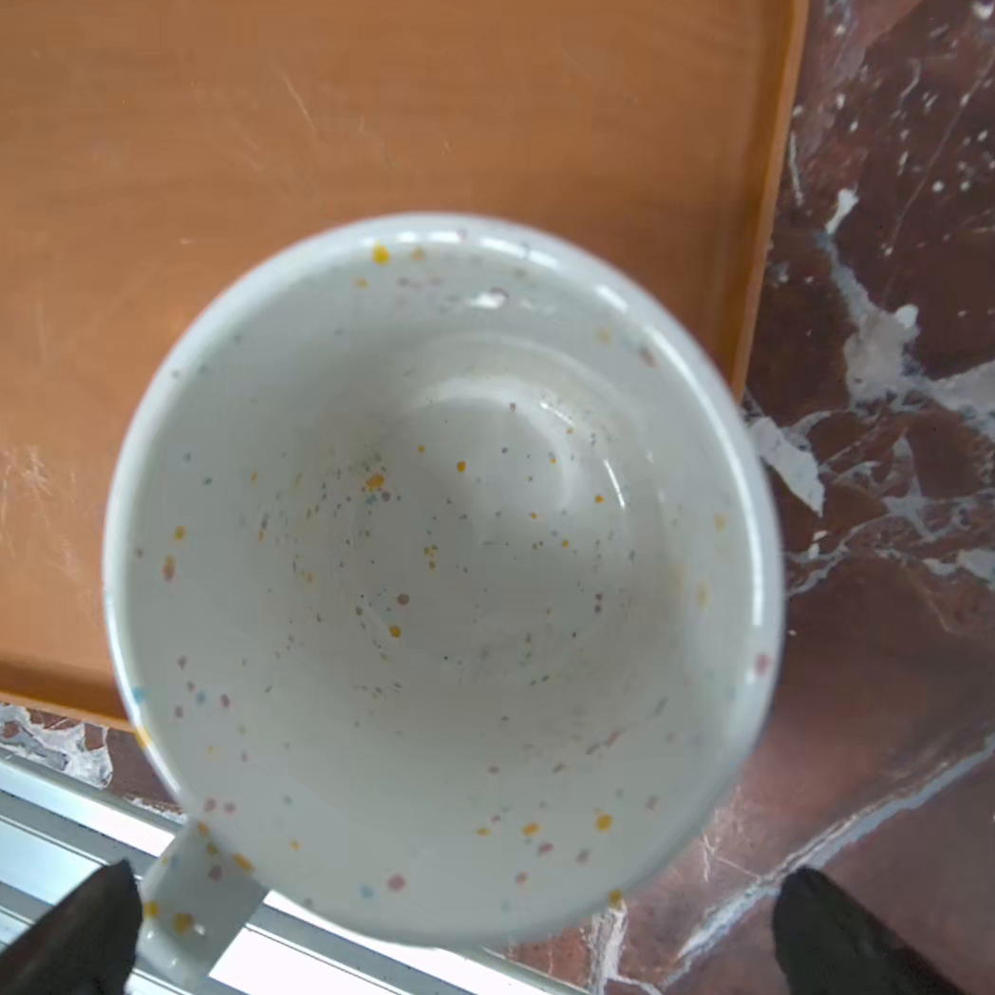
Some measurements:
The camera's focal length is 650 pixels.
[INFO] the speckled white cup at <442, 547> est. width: 8.8 cm
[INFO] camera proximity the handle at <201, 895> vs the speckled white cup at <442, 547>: the handle
